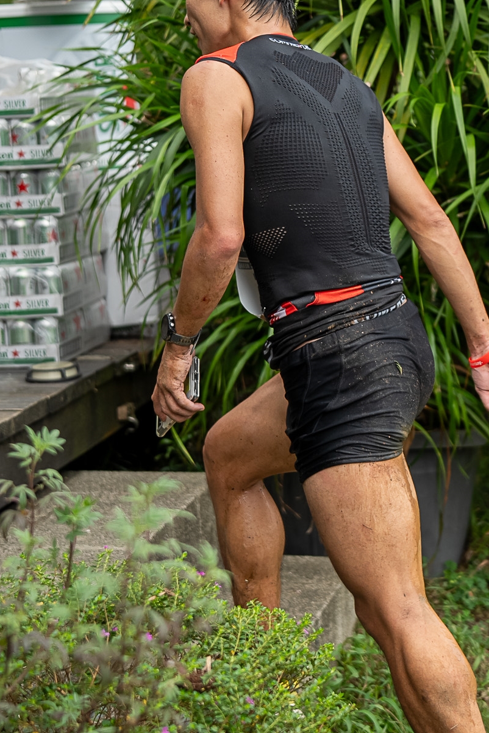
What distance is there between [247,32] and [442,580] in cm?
203

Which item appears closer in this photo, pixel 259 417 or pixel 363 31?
pixel 259 417

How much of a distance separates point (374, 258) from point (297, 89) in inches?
14.2

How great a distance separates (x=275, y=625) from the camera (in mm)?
2025

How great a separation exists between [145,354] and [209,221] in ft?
6.45

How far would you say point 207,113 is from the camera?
2074 millimetres

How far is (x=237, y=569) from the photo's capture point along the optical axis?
8.29 ft

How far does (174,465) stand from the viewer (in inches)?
160

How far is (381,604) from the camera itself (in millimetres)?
2080

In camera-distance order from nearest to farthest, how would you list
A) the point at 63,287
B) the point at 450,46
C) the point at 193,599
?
the point at 193,599
the point at 450,46
the point at 63,287

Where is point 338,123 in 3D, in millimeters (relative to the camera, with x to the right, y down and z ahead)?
(182, -474, 2186)

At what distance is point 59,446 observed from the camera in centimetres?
183

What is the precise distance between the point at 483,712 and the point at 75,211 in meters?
2.14

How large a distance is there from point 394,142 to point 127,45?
2.02 m

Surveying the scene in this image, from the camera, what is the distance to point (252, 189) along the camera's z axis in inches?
85.0

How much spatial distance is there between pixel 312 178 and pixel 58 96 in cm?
191

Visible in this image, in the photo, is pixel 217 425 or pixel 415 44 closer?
pixel 217 425

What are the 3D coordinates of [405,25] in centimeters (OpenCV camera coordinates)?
(49, -103, 338)

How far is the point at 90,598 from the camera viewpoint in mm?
1753

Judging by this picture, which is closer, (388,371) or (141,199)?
(388,371)

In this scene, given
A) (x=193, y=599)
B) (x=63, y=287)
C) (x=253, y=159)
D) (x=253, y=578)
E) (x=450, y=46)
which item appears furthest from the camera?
(x=63, y=287)

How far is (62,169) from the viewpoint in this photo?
3.75 metres

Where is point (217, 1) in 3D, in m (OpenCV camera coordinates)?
(-0.05, -0.72, 2.22)
